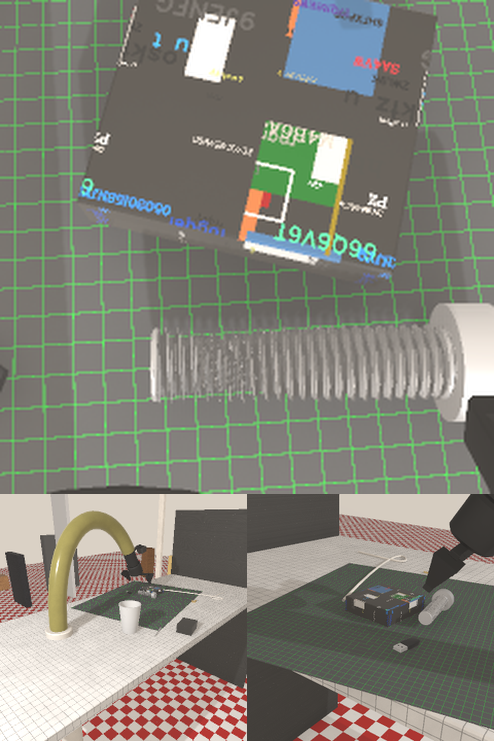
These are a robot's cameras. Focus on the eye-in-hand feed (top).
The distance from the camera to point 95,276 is 21.0 centimeters.
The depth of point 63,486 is 19.8 centimeters.
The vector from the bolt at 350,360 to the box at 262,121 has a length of 6.9 centimeters.
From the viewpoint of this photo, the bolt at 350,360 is 18.5 centimeters away.
